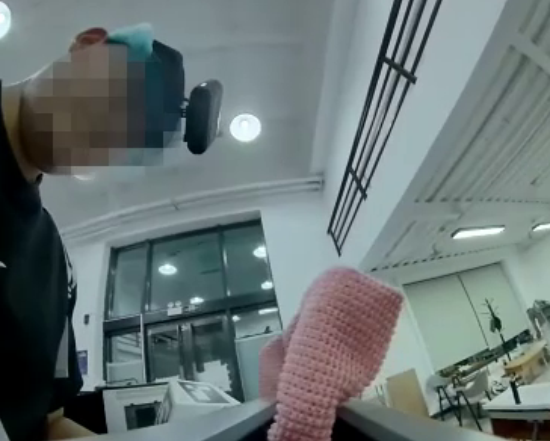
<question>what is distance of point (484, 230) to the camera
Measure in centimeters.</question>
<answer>262.0 centimeters.</answer>
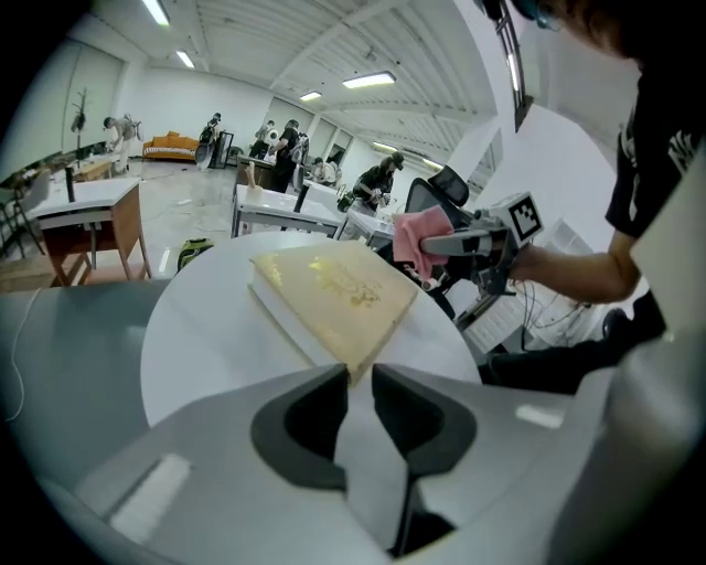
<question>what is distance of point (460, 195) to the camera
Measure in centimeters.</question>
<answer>104.4 centimeters.</answer>
